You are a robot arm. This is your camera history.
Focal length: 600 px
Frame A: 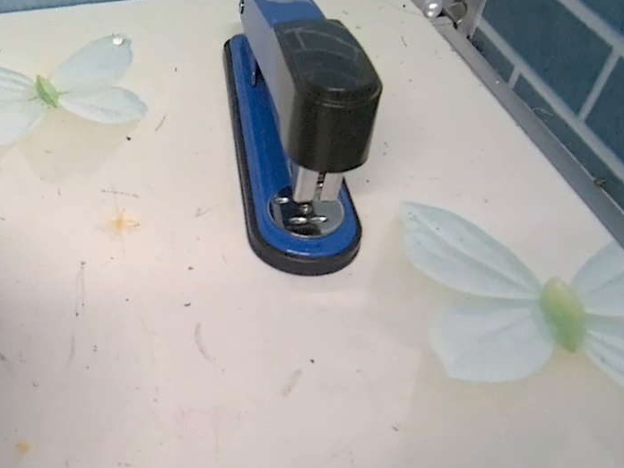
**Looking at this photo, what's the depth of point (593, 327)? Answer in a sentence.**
The z-distance from the camera to point (593, 327) is 24.5cm.

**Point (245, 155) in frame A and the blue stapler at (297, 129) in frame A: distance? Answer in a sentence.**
Measured point to point, point (245, 155) in frame A and the blue stapler at (297, 129) in frame A are 6.1cm apart.

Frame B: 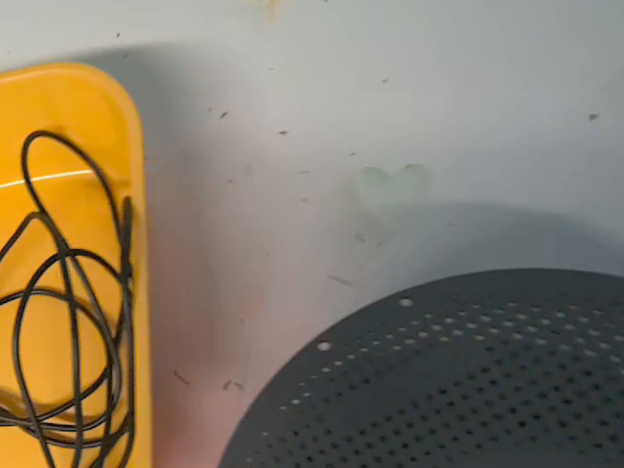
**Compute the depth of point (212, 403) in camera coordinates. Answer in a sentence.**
Point (212, 403) appears at a camera distance of 27.4cm.

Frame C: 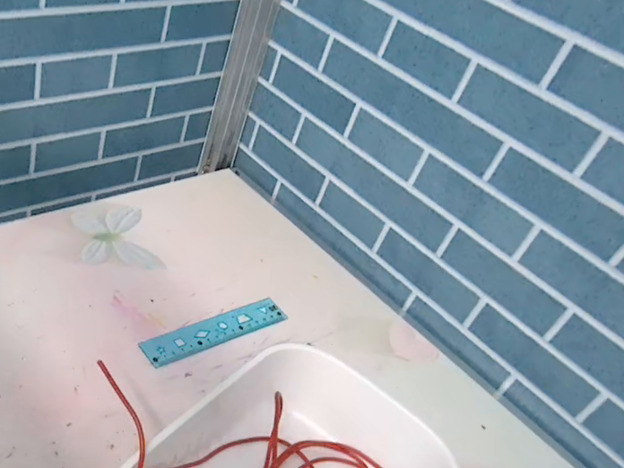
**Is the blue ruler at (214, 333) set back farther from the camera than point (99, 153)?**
Nope

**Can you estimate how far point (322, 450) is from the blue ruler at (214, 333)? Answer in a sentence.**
Going straight from the blue ruler at (214, 333) to point (322, 450) covers 14.1cm.

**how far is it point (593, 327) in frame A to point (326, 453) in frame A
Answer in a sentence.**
Point (593, 327) in frame A and point (326, 453) in frame A are 10.8cm apart.

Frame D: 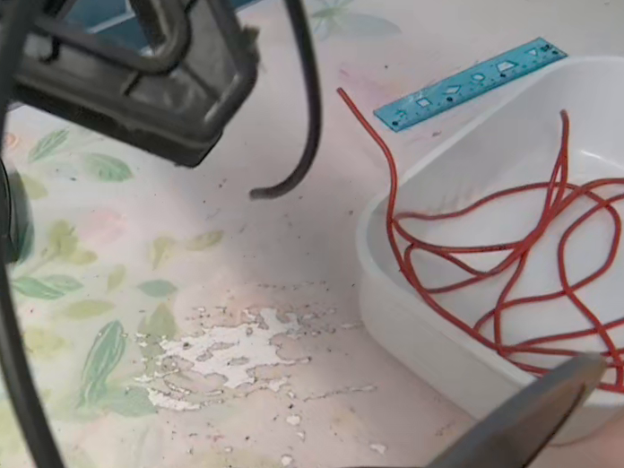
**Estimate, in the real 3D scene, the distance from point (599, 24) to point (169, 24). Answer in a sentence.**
The 3D distance between point (599, 24) and point (169, 24) comes to 61.1cm.

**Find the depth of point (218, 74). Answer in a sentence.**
From where the picture was taken, point (218, 74) is about 10.7cm away.

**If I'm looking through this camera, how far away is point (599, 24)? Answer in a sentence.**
From where the picture was taken, point (599, 24) is about 65.4cm away.

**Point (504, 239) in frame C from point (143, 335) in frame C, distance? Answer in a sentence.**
The straight-line distance between point (504, 239) in frame C and point (143, 335) in frame C is 34.7cm.

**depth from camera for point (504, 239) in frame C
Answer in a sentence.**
Measured from the camera, point (504, 239) in frame C is 66.2cm away.

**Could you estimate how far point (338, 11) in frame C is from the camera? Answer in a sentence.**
Looking through the camera, point (338, 11) in frame C is about 73.6cm away.

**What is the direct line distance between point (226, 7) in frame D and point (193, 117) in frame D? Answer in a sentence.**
Taking depth into account, point (226, 7) in frame D and point (193, 117) in frame D are 1.6cm apart.

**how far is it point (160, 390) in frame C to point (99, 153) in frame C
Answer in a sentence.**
The direct distance between point (160, 390) in frame C and point (99, 153) in frame C works out to 33.9cm.

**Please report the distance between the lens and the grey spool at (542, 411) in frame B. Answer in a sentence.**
The scene depth at the grey spool at (542, 411) in frame B is 21.0cm.

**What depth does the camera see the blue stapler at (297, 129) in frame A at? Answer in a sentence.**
In camera coordinates, the blue stapler at (297, 129) in frame A has a depth of 22.2cm.

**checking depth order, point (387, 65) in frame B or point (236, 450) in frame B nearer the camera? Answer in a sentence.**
Comparing point (387, 65) in frame B with point (236, 450) in frame B, the nearer to the camera is point (236, 450) in frame B.

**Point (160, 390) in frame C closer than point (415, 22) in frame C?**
Yep

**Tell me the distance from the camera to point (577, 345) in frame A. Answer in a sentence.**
Point (577, 345) in frame A sits 23.8cm from the camera.

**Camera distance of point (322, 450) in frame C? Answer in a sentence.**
The range from the camera to point (322, 450) in frame C is 50.0cm.

